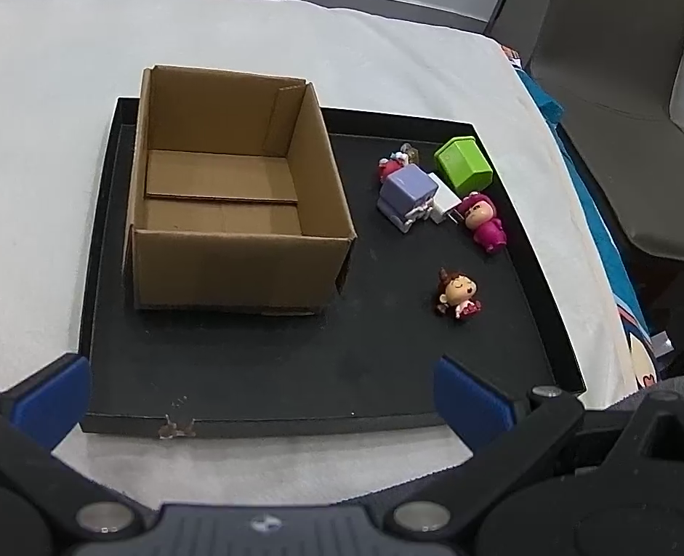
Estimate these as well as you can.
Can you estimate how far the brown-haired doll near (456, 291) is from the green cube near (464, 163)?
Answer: 15.1 centimeters.
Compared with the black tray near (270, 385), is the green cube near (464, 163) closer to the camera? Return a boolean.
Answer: False
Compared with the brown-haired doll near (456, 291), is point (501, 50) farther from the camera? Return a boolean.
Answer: True
